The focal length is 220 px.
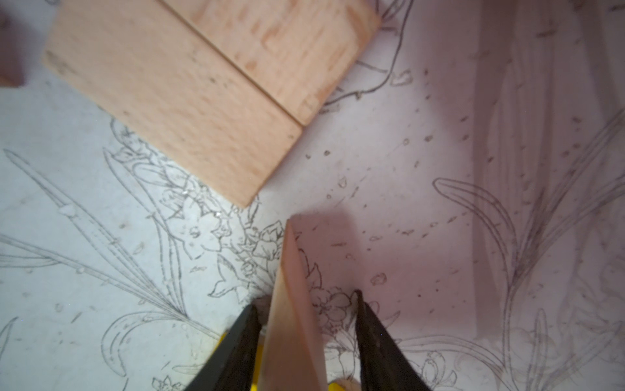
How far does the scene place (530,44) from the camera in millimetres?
66

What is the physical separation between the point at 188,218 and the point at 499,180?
114 millimetres

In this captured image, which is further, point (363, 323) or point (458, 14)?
point (363, 323)

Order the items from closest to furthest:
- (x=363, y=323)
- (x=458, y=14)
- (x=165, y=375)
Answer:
1. (x=458, y=14)
2. (x=363, y=323)
3. (x=165, y=375)

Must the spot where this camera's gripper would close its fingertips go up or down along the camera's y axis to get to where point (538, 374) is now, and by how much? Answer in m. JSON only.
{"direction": "down", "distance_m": 0.038}

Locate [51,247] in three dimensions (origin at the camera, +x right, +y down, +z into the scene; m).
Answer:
(-0.099, 0.020, 0.085)

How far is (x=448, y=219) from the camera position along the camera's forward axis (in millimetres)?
84

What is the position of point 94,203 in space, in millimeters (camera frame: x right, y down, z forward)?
(-77, 4, 80)

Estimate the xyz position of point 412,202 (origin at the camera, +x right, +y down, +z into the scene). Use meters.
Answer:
(0.039, 0.004, 0.082)

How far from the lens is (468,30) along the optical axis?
0.212 ft

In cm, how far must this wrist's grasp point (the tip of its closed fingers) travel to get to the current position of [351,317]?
2.0

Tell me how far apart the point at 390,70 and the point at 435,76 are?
0.047ft

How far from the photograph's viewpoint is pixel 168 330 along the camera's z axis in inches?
3.92

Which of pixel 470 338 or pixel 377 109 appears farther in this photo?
pixel 470 338

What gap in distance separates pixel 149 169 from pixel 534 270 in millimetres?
156

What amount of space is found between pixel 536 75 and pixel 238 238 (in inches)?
4.41

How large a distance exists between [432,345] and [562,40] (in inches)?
4.70

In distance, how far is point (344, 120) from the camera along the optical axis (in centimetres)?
7.2

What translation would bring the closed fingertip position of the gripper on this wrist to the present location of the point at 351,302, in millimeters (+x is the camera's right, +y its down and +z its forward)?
(18, -5, 1)

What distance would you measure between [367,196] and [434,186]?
24 millimetres

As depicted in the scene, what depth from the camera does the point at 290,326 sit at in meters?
0.07

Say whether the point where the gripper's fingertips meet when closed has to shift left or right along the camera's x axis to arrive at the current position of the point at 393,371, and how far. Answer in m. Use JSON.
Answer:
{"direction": "right", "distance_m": 0.023}

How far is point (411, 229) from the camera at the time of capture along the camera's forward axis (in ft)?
0.28

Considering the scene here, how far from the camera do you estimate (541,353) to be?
0.358ft

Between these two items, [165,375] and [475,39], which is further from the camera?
[165,375]

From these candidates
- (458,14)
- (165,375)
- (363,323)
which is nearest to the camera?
(458,14)

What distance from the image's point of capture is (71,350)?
102 mm
